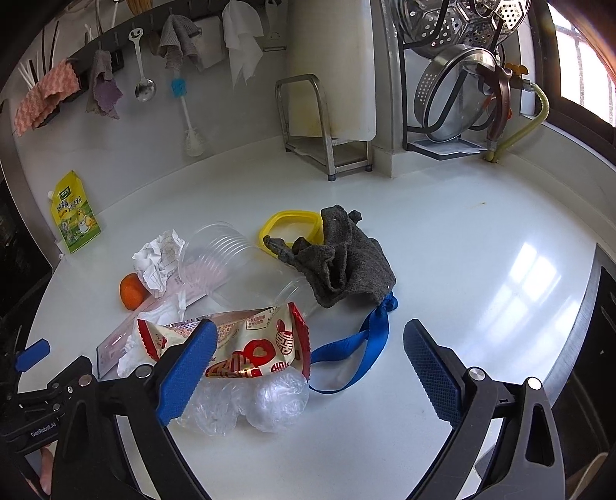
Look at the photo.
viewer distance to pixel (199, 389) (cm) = 11
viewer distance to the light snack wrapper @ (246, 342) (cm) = 11
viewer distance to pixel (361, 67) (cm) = 19
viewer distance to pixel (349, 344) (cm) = 14
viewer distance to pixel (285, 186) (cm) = 36
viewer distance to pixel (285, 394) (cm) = 11
